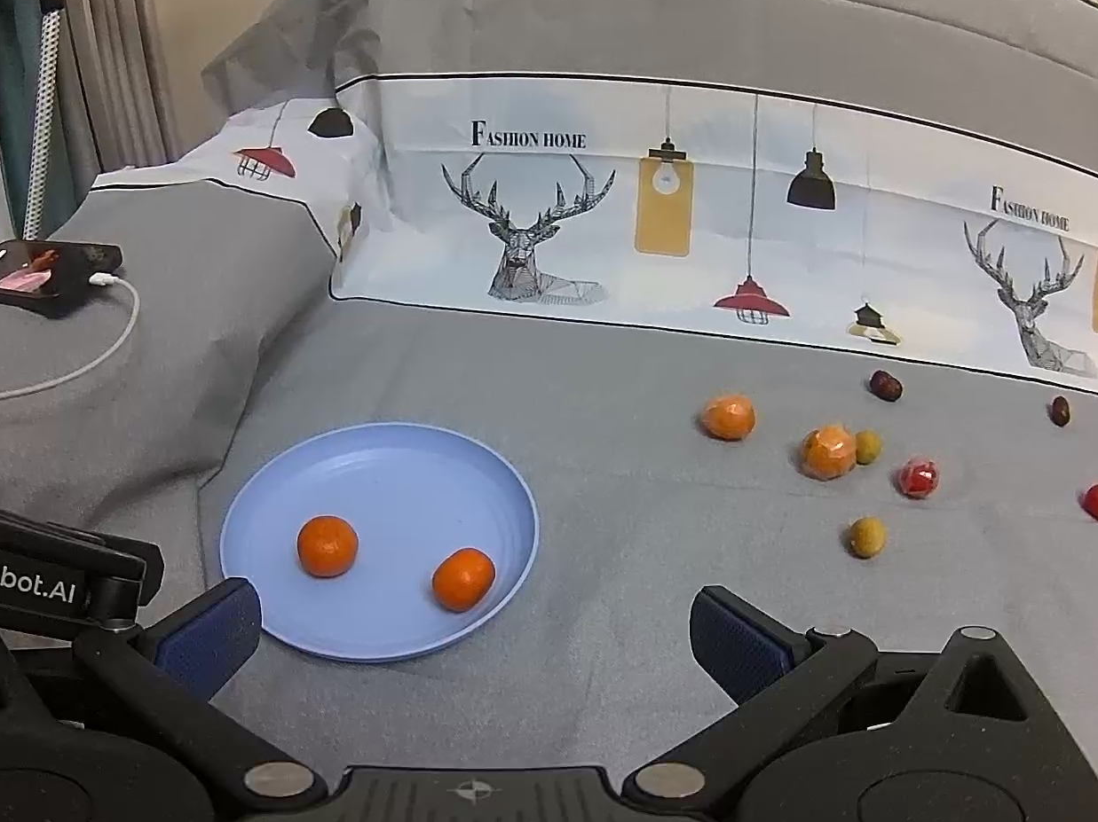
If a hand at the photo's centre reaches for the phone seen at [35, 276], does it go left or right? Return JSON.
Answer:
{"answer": "left"}
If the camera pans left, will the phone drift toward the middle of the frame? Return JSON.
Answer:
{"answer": "yes"}
